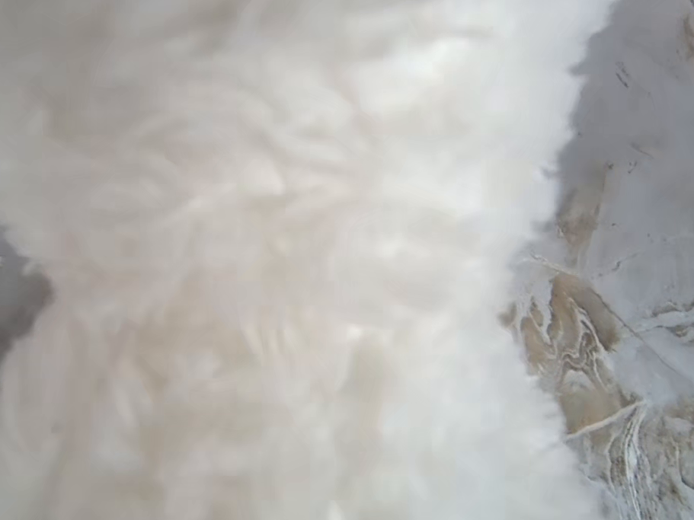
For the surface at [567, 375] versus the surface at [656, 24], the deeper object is the surface at [656, 24].
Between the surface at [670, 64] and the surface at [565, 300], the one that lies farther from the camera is the surface at [670, 64].
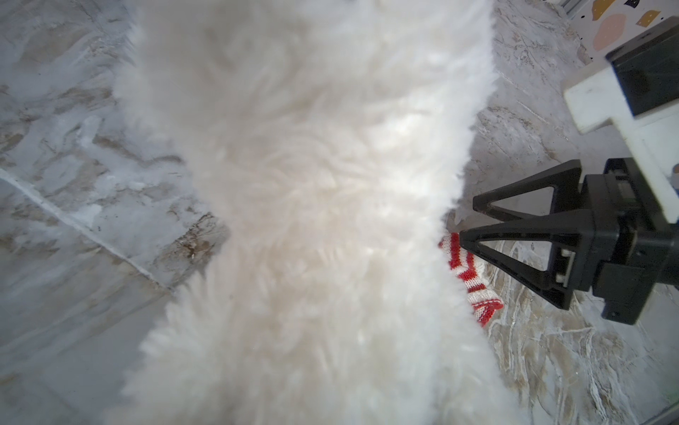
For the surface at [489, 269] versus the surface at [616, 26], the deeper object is the surface at [616, 26].
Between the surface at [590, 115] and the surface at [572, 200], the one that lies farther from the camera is the surface at [572, 200].
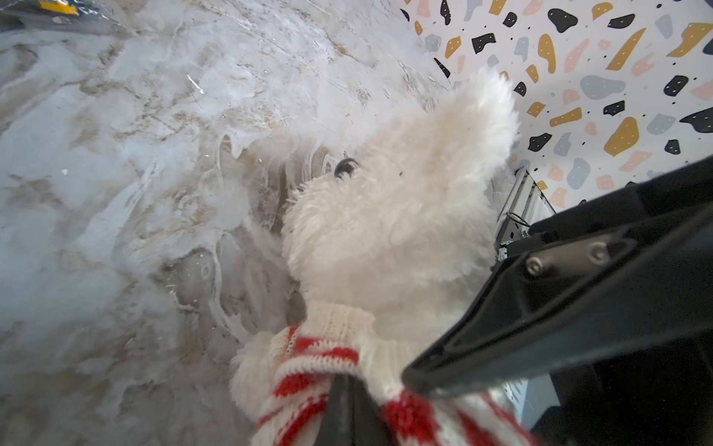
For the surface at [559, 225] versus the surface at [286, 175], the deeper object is the surface at [286, 175].
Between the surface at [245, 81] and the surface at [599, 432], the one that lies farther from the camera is the surface at [245, 81].
